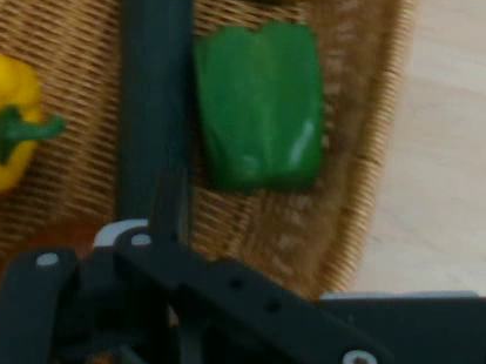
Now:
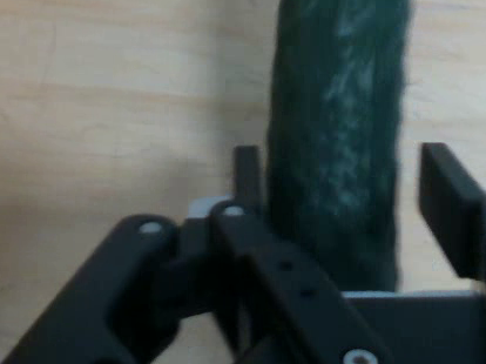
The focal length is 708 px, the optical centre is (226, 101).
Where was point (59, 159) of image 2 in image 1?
[410, 123]
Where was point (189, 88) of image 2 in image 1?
[484, 91]
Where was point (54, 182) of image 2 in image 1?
[407, 136]
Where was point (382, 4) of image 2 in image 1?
out of view
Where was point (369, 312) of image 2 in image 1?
on the gripper
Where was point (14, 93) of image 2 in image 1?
hidden
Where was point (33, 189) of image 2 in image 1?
[396, 138]
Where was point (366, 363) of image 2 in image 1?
on the gripper
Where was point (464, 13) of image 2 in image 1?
out of view
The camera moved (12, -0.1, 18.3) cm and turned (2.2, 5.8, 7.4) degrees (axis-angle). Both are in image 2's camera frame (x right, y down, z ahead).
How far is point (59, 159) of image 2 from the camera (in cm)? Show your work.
In image 1: (410, 123)
Lens distortion: small
Corrected for the turn = (410, 123) rotated by (-2.2, -5.8, -7.4) degrees = (339, 131)
Shift in x = 339 - 59 = 280 px
Pixels from centre = 339 - 226 = 113 px
Depth = (focal length × move right - pixels from centre × move ahead) / shift = (708 × 12 - 113 × 18.3) / 280 = (8496 - 2067.9) / 280 = 6428.1 / 280 = 23.0 cm
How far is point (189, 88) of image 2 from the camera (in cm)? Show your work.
In image 1: (484, 91)
Lens distortion: small
Corrected for the turn = (484, 91) rotated by (-2.2, -5.8, -7.4) degrees = (404, 90)
Shift in x = 404 - 189 = 215 px
Pixels from centre = 404 - 226 = 178 px
Depth = (focal length × move right - pixels from centre × move ahead) / shift = (708 × 12 - 178 × 18.3) / 215 = (8496 - 3257.4) / 215 = 5238.6 / 215 = 24.4 cm
